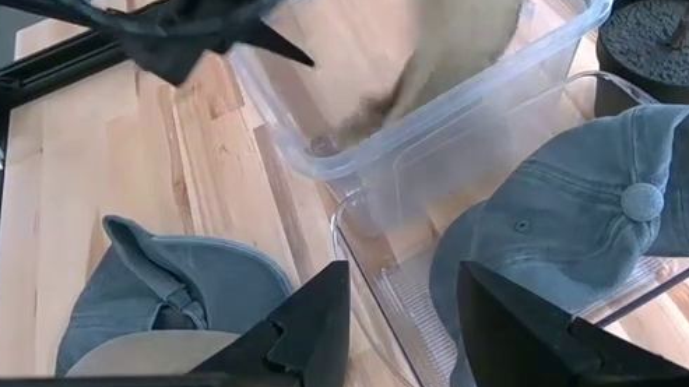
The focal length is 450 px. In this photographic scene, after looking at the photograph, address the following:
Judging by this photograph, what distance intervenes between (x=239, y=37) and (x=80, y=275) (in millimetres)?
352

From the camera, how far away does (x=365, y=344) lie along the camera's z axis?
37.0cm

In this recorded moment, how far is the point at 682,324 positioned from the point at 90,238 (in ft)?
1.830

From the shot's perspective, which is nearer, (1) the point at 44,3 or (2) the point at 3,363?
(2) the point at 3,363

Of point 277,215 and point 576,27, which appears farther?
point 277,215

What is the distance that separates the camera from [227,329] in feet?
1.301

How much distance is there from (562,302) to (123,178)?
49.0 centimetres

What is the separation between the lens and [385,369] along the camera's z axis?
35.7cm

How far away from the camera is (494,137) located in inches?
14.42

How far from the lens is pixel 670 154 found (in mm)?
194

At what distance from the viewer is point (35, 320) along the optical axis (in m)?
0.462

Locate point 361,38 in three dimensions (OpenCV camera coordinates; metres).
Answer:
(0.021, -0.190, 0.556)

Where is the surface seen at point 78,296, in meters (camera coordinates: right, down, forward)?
(-0.253, 0.099, 0.440)

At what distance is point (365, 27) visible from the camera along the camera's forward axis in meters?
0.565

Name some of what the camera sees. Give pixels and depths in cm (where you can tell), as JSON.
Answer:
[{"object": "clear bin", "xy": [331, 164]}, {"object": "grey hat", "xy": [611, 213], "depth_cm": 20.8}]

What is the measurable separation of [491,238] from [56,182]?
528mm

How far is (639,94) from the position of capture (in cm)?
31.4
